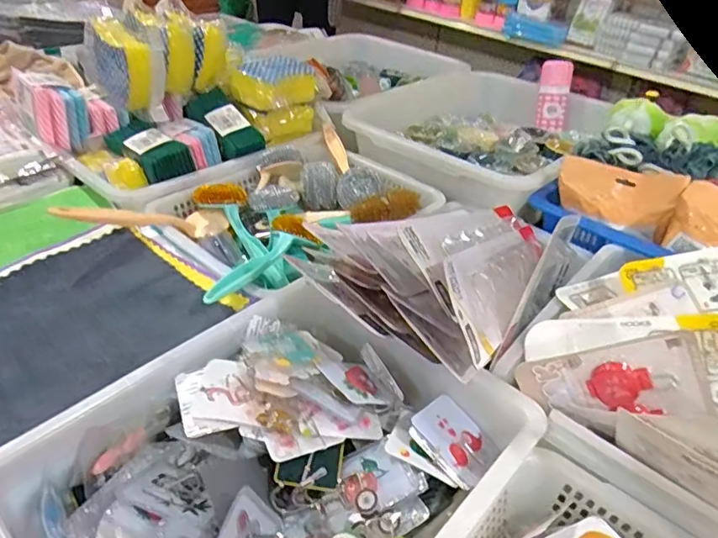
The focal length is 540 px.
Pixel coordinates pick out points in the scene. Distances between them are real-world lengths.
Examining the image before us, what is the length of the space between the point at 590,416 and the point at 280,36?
1.28m

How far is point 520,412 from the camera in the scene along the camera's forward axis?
52.3cm

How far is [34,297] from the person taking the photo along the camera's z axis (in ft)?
2.03

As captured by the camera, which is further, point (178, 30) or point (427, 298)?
point (178, 30)

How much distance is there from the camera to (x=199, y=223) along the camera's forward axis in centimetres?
79.9

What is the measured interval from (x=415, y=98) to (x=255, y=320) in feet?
2.65

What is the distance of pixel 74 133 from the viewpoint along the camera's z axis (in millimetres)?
881

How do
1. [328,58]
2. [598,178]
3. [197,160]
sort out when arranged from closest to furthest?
[598,178] → [197,160] → [328,58]

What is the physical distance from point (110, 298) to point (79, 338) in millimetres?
65

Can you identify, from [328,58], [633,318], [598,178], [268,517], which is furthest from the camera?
[328,58]

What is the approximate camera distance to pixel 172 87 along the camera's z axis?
0.95 meters

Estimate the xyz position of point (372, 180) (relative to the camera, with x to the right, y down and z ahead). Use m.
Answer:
(0.021, -0.144, 0.882)

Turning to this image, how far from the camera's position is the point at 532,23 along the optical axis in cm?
189.0

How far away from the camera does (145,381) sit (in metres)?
0.52

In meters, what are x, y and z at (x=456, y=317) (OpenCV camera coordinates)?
(0.086, 0.043, 0.481)

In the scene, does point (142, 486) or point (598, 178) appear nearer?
point (142, 486)

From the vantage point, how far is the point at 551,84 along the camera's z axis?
3.899 feet

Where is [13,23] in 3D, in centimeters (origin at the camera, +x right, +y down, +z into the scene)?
(-80.9, -57.3, 126.9)

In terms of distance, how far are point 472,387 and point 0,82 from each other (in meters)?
1.04

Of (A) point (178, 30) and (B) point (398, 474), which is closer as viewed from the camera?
(B) point (398, 474)

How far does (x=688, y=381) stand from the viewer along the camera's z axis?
482mm

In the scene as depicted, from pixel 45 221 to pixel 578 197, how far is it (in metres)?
0.77

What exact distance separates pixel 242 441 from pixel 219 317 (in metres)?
0.15
